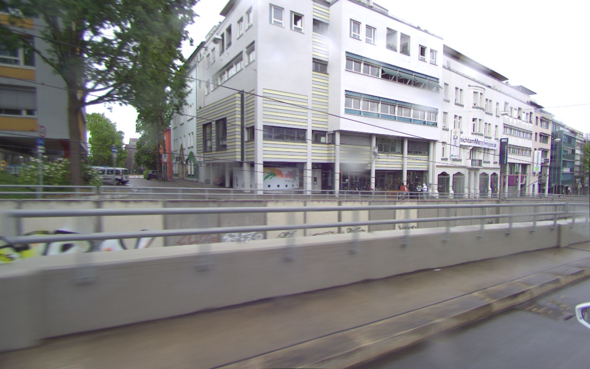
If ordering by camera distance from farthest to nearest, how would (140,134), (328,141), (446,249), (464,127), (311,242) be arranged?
(140,134)
(464,127)
(328,141)
(311,242)
(446,249)

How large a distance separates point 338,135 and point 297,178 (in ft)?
19.7

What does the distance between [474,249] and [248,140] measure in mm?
22650

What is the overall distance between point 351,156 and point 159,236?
22.3 meters

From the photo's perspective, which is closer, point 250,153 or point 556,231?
point 556,231

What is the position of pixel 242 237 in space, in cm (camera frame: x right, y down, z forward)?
(-219, 196, 1219)

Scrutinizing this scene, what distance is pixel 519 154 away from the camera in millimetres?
55495

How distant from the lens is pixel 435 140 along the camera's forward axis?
3640cm

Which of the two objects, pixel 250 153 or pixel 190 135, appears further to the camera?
pixel 190 135

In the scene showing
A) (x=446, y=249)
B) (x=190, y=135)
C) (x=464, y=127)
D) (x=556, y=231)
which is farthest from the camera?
(x=190, y=135)

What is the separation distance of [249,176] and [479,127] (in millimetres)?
33469

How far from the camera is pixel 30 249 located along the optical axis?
898 cm

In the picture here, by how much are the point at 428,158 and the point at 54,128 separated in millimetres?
36065

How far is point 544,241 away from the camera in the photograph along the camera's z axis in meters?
6.99

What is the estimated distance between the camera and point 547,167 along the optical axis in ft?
251

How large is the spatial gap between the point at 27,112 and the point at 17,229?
77.3 feet

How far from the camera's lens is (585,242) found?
7620 mm

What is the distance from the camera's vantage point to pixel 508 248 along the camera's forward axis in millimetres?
6195

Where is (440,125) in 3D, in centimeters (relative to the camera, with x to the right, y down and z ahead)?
(1747, -715, 3696)

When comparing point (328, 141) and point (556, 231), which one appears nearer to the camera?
point (556, 231)

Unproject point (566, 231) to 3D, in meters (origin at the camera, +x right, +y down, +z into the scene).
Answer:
(6.86, 1.10, 7.71)

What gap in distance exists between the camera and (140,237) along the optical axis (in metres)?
10.3

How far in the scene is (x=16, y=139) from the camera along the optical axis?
83.0 feet
